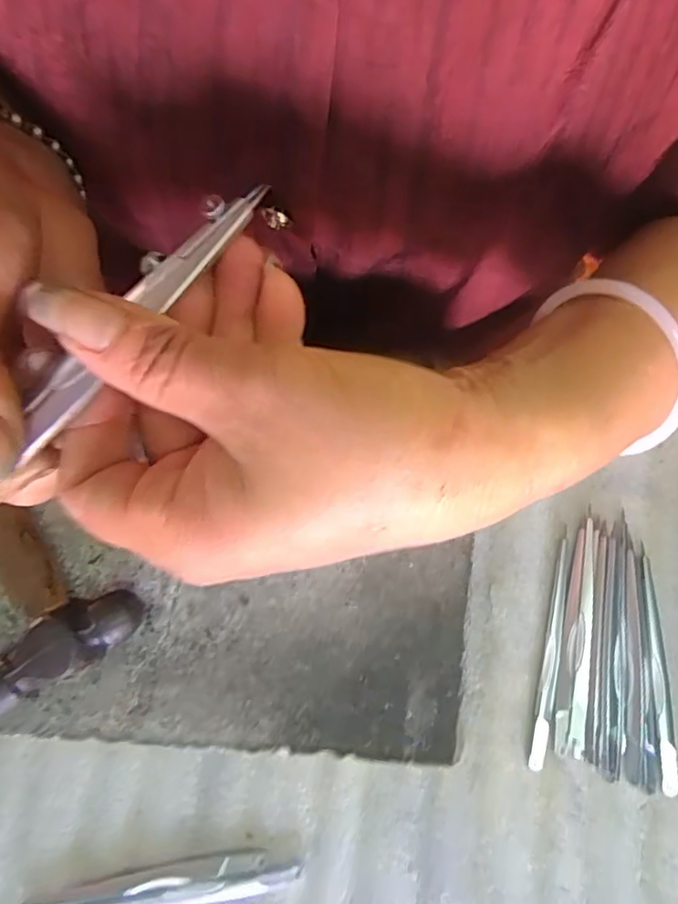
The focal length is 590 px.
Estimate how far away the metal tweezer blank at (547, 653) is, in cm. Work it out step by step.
Endpoints: (567, 533), (534, 772)
True span ≈ 11.3 cm
Span in pixels = √((567 - 534)² + (772 - 533)²) = 241 px
Distance from the camera = focal length × true span / span in pixels = 590 × 11.3 / 241 = 27.7 cm
